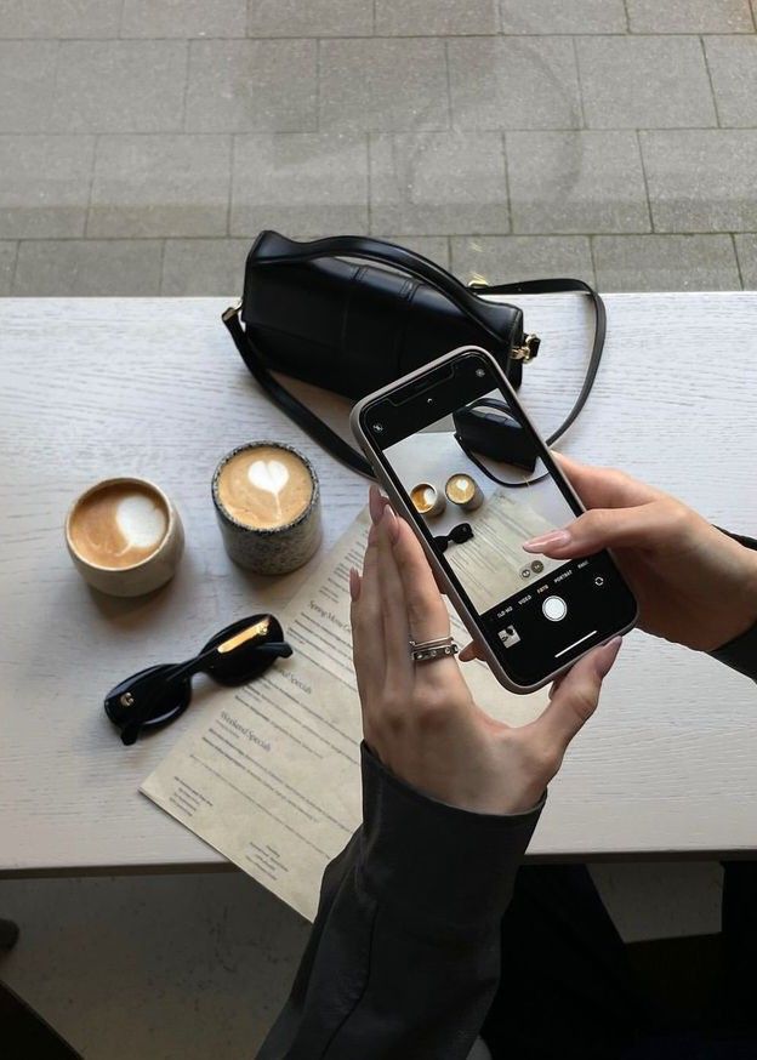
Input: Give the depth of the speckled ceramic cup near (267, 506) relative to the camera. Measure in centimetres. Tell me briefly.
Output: The camera is separated from the speckled ceramic cup near (267, 506) by 96.5 cm.
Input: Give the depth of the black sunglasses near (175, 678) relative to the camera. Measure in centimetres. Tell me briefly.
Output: The camera is separated from the black sunglasses near (175, 678) by 94.7 cm.
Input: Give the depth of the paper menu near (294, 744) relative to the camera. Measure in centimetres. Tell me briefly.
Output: The camera is separated from the paper menu near (294, 744) by 94.7 cm.
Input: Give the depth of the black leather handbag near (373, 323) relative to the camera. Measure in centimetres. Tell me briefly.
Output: The camera is separated from the black leather handbag near (373, 323) by 100.3 cm.
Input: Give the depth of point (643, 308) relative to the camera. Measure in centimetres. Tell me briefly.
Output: The camera is separated from point (643, 308) by 107.5 cm.
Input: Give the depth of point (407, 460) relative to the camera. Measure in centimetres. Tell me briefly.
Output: The camera is separated from point (407, 460) by 90.9 cm.
